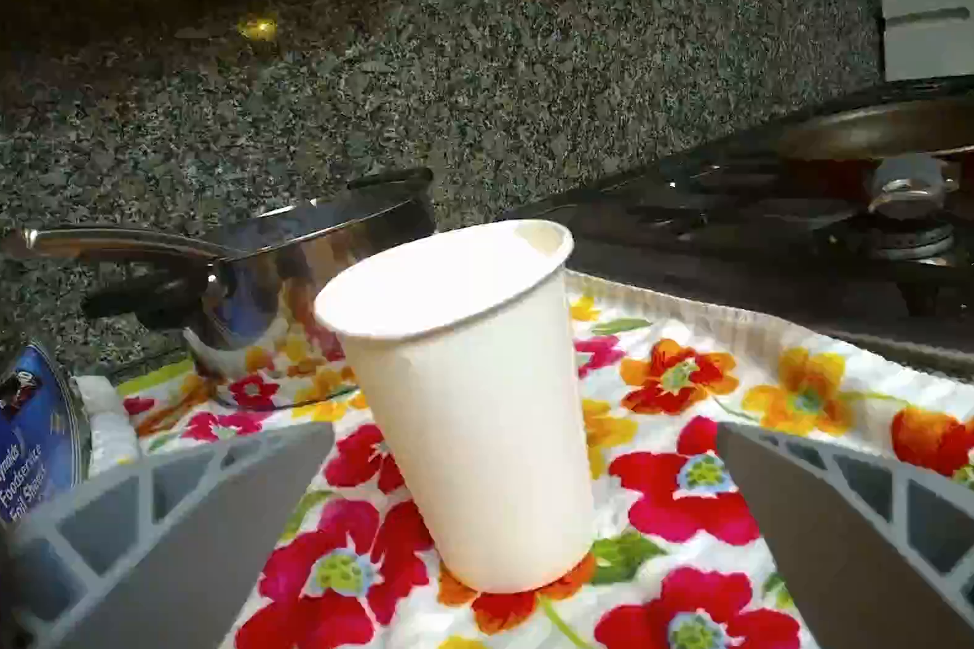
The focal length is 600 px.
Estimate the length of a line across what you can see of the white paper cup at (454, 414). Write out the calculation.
Actual size: about 12.2 cm
Opposite edges: (440, 233), (468, 585)
Size in pixels = sqrt((468 - 440)^2 + (585 - 233)^2) = 353 px
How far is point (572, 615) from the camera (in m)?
0.177
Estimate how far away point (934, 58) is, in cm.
103.9
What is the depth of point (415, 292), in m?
0.211
